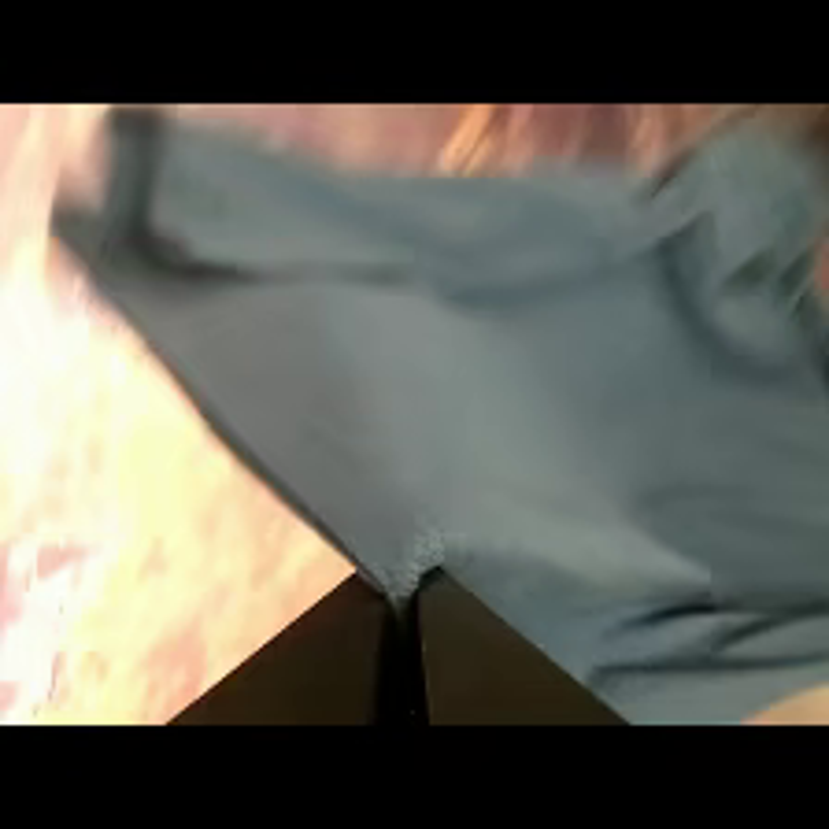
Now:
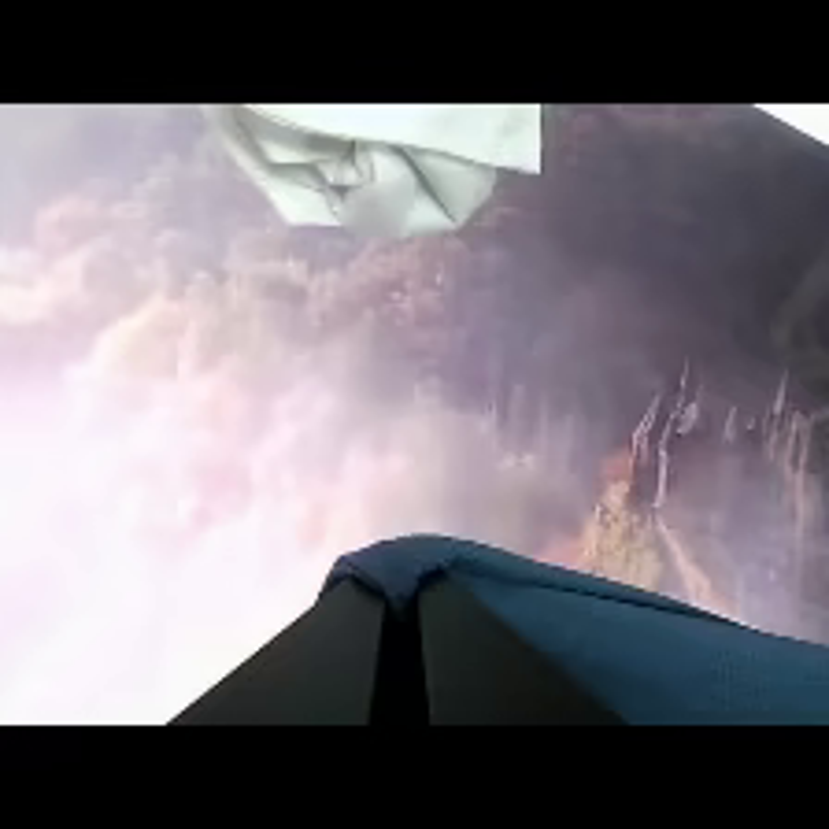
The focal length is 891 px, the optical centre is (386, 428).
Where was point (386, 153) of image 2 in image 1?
out of view
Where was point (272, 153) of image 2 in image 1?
out of view
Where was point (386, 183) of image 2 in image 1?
out of view
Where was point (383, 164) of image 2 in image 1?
out of view
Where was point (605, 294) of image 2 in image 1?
out of view
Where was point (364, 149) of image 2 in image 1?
out of view
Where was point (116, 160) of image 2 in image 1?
out of view
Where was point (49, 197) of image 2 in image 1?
out of view
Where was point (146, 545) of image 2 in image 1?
out of view
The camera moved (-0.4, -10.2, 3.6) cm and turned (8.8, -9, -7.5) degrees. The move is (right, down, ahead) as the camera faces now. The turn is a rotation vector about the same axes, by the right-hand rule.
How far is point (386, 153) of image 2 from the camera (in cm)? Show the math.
Match in image 1: out of view, so can't triangulate
Estimated depth: about 42.8 cm
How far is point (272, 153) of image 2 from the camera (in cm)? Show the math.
Match in image 1: out of view, so can't triangulate
Estimated depth: about 42.8 cm
